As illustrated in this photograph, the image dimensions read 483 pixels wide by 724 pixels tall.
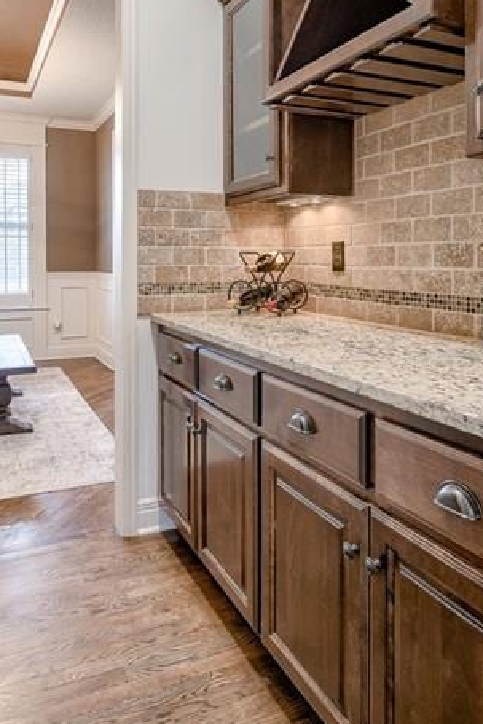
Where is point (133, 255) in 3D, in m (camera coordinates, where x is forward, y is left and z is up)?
(2.35, 0.48, 0.47)

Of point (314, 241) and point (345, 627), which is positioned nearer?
point (345, 627)

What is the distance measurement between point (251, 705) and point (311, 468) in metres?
0.72

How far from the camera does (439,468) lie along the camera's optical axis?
103 cm

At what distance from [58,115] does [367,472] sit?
245 inches

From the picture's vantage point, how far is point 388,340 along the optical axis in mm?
1738

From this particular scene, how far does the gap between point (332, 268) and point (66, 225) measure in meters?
5.04

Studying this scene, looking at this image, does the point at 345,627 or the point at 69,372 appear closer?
the point at 345,627

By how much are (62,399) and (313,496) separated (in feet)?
12.0

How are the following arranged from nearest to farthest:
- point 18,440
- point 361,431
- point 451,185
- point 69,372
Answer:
point 361,431 < point 451,185 < point 18,440 < point 69,372

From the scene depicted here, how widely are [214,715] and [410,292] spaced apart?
136 cm

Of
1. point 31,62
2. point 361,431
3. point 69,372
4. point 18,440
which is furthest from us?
point 69,372

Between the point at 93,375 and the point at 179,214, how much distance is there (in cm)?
351

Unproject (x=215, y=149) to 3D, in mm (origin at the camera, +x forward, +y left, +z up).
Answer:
(2441, 119, 996)

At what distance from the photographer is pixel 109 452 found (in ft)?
11.5

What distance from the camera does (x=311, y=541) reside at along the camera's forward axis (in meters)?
1.42

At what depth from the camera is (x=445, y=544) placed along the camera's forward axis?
1.05m

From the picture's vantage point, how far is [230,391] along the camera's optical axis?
1.76 m

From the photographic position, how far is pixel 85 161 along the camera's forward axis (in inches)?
255

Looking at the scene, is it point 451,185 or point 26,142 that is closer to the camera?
point 451,185

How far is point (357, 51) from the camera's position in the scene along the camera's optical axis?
1396 millimetres

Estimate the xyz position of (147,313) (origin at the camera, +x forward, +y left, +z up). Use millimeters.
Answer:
(2409, 418, 225)

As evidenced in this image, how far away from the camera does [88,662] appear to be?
1806mm
